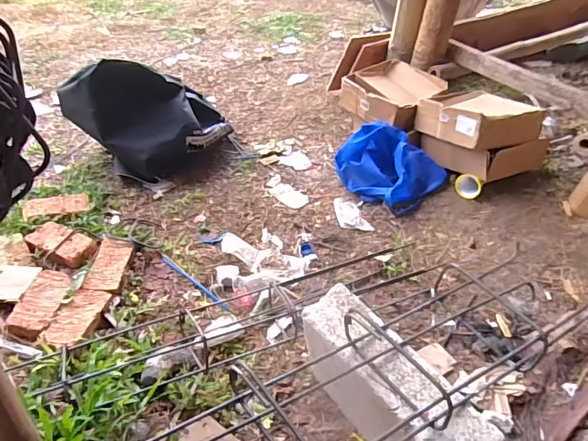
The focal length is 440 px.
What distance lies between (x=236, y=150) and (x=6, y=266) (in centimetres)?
79.7

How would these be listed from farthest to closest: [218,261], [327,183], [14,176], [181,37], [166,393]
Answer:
1. [181,37]
2. [327,183]
3. [218,261]
4. [166,393]
5. [14,176]

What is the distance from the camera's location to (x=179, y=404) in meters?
0.80

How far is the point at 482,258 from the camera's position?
1182 mm

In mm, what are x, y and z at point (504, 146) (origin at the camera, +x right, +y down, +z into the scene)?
(591, -208, 1286)

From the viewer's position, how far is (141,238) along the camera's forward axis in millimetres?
1108

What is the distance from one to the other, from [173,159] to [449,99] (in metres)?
0.90

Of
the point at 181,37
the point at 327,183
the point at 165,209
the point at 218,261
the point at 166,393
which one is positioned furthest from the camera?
the point at 181,37

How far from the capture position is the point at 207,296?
101.0cm

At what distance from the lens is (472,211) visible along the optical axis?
51.01 inches

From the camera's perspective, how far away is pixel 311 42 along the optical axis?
7.642ft

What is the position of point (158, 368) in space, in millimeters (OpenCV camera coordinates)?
(-261, 284, 825)

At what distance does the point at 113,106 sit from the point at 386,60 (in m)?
0.99

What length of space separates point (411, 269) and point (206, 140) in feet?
2.31

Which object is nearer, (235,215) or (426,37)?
(235,215)

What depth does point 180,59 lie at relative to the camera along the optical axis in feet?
6.85

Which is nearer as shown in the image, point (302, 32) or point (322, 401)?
point (322, 401)

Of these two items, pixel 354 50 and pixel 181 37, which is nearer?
pixel 354 50

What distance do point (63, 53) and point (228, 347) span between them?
186.3 cm

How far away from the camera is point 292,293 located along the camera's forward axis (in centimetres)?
104.2

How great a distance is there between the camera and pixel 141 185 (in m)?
1.32

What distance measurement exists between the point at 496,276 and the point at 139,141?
40.13 inches

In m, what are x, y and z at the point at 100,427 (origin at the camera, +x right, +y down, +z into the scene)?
(-0.315, 0.338, 0.694)
